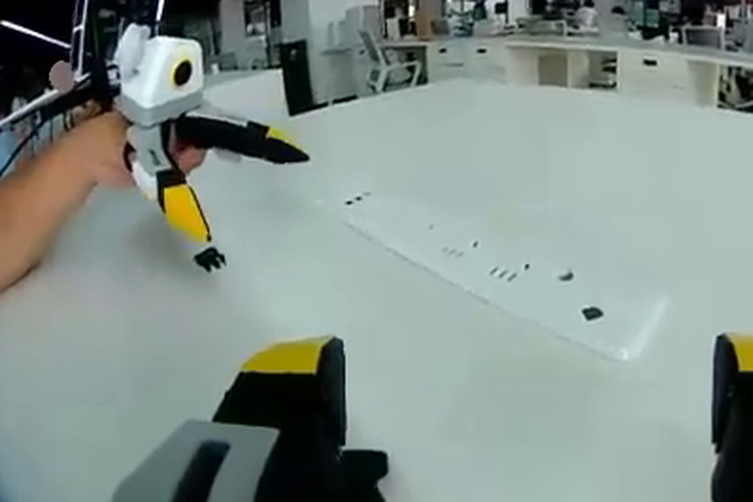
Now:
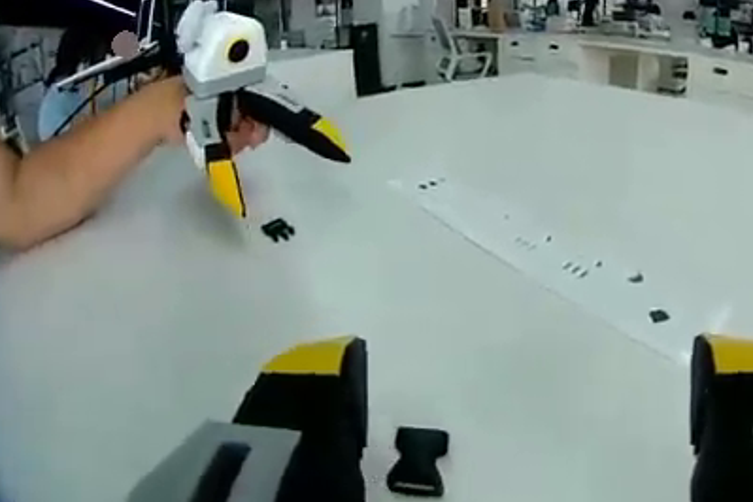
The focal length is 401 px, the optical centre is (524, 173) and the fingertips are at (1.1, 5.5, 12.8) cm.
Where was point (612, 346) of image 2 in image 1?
[551, 351]
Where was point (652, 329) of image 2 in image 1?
[586, 327]
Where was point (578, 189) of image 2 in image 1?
[506, 192]
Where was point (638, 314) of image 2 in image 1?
[570, 313]
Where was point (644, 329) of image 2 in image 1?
[578, 328]
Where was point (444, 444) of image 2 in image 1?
[384, 465]
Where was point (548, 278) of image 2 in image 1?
[475, 284]
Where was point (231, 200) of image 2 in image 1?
[190, 227]
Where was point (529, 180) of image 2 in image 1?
[456, 186]
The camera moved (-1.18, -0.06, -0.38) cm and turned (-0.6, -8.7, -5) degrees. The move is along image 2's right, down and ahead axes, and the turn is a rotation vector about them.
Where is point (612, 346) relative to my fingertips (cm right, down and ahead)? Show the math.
Same point in image 1: (551, 351)
Lens distortion: too large to triangulate
Estimated depth: about 17.5 cm
Right of the camera: about 4.2 cm
Down from the camera: about 8.2 cm
Offset = (right, down, depth) - fingertips = (4.2, 8.2, 17.5) - (1.1, 5.5, 12.8) = (3.1, 2.7, 4.7) cm
Is that point where the fingertips would close? no
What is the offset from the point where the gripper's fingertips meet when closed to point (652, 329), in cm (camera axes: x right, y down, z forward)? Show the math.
Same point in image 1: (586, 327)
Lens distortion: too large to triangulate
Estimated depth: about 18.3 cm
Right of the camera: about 6.4 cm
Down from the camera: about 7.8 cm
Offset = (right, down, depth) - fingertips = (6.4, 7.8, 18.3) - (1.1, 5.5, 12.8) = (5.3, 2.3, 5.5) cm
Is that point where the fingertips would close? no
